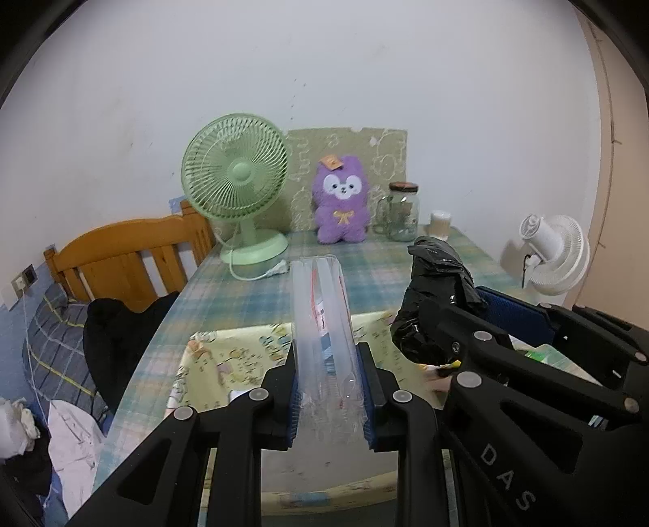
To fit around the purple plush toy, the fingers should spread 126 millimeters.
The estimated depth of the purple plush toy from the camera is 558 millimeters.
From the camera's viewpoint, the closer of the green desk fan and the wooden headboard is the green desk fan.
